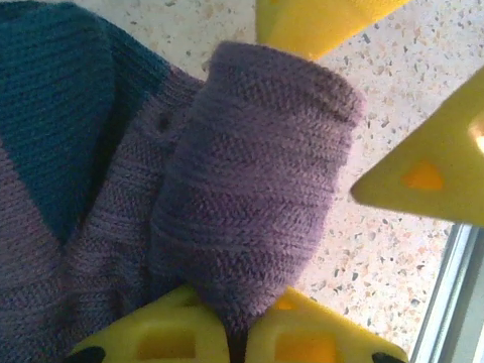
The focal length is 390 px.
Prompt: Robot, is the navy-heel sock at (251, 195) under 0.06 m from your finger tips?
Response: Yep

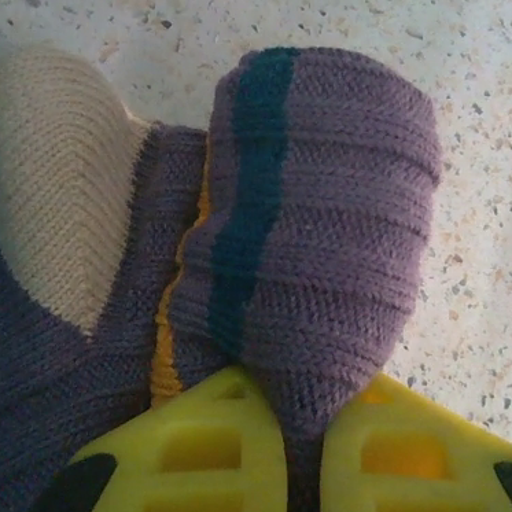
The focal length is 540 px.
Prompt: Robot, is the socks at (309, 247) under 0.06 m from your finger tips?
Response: Yep

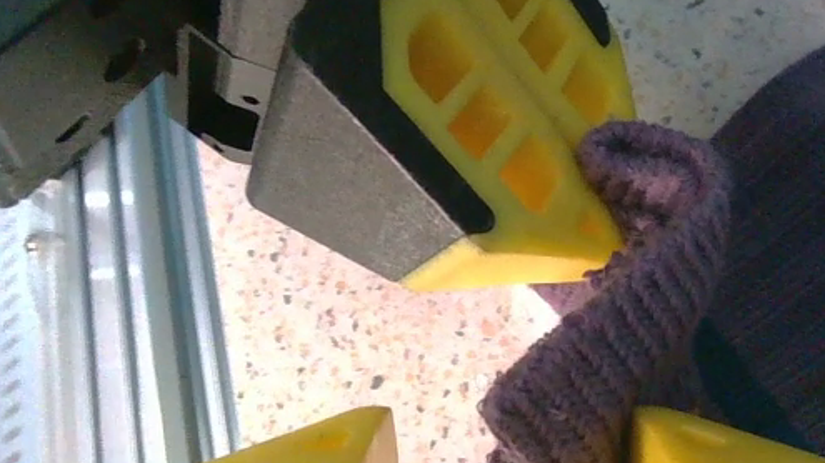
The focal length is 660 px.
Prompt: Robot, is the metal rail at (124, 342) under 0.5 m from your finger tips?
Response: Yep

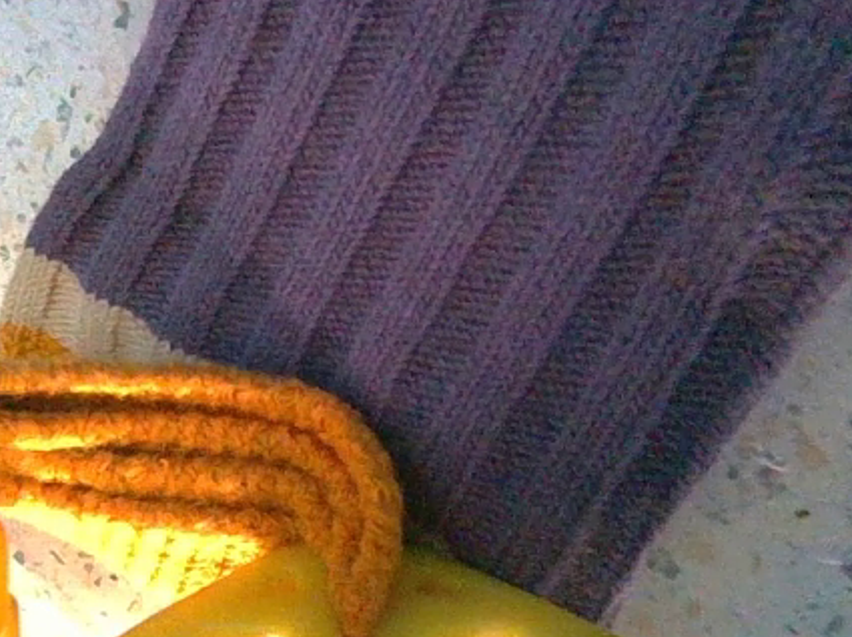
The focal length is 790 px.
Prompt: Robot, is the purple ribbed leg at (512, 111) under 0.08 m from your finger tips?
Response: Yep

